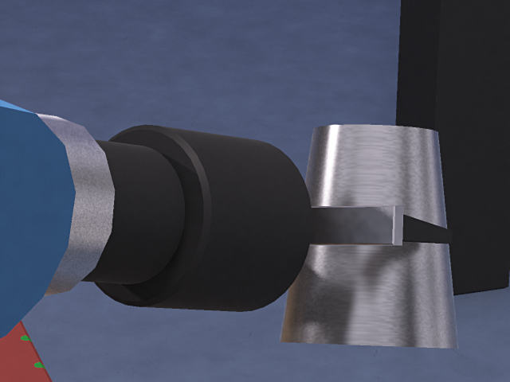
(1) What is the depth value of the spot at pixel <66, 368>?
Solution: 2.4m.
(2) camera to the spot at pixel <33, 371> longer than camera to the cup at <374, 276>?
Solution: Yes.
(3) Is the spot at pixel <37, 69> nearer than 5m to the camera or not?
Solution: Yes.
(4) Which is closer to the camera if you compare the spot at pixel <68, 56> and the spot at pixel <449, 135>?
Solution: The spot at pixel <449, 135>.
